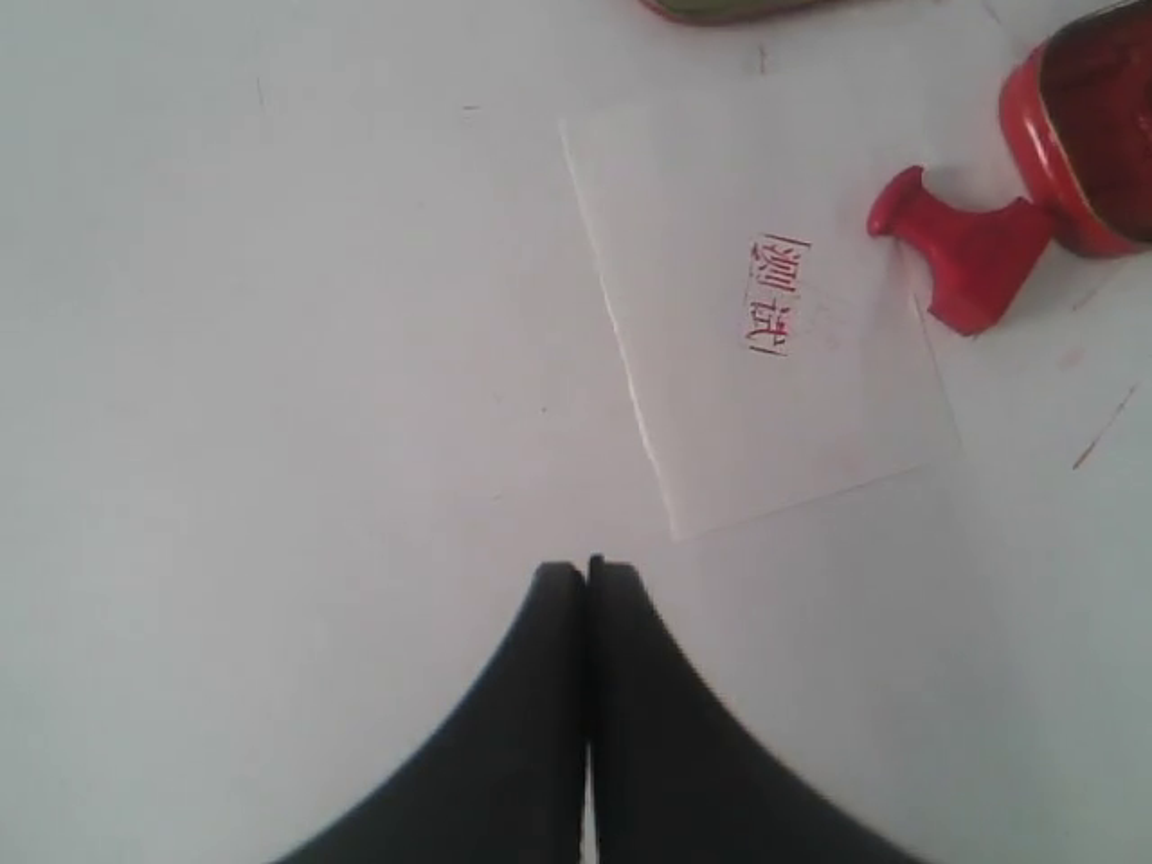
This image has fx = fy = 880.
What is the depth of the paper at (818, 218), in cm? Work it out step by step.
Actual size ≈ 13.9 cm
Endpoints: (775, 75), (896, 473)
Size in the image = sqrt((896 - 775)^2 + (473 - 75)^2) = 416 px
Distance from the camera = focal length * actual size / size in the image = 880 * 13.9 / 416 = 29.4 cm
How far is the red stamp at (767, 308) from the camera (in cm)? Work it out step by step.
Actual size ≈ 4.0 cm
Endpoints: (758, 352), (783, 236)
Size in the image = sqrt((783 - 758)^2 + (352 - 236)^2) = 119 px
Distance from the camera = focal length * actual size / size in the image = 880 * 4.0 / 119 = 29.6 cm
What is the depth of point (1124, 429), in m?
0.309
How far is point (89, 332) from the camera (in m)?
0.255
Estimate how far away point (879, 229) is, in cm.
29.5
